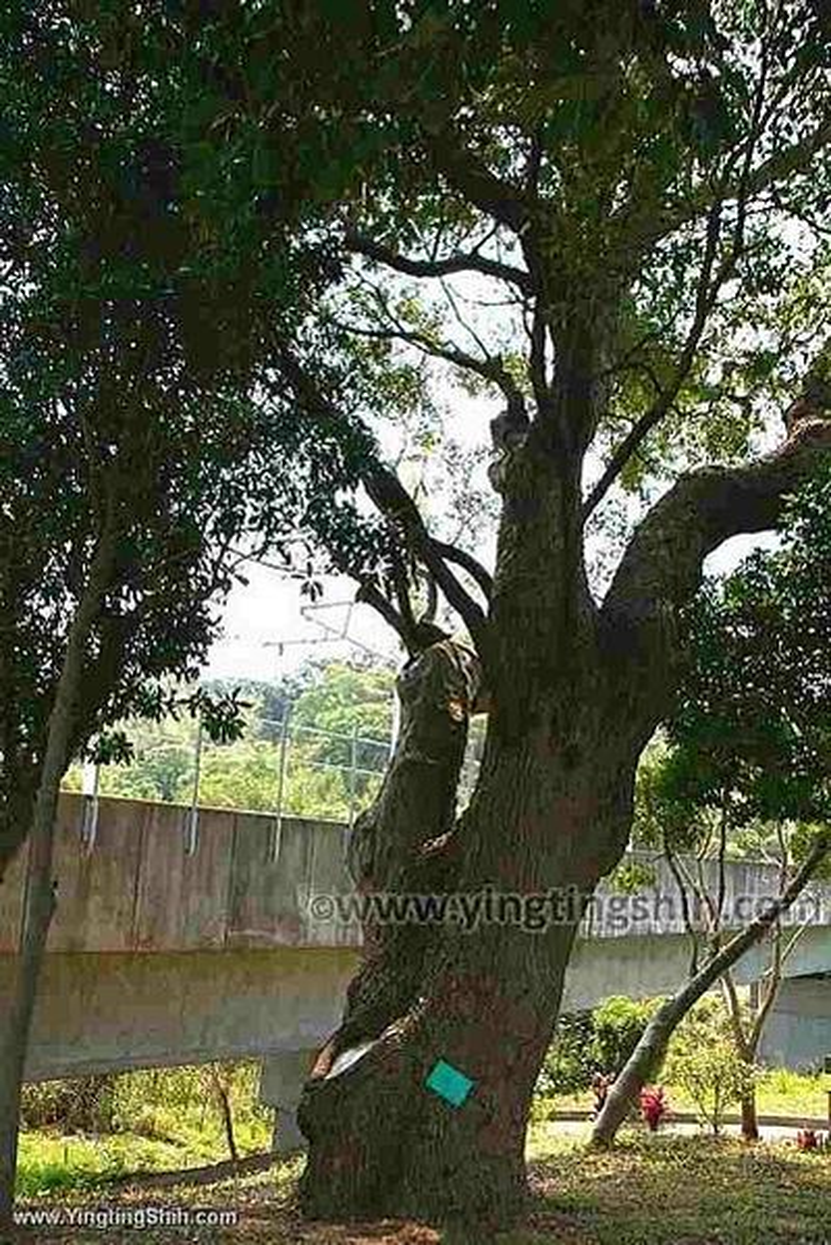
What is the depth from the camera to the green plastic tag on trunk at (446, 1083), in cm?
607.0
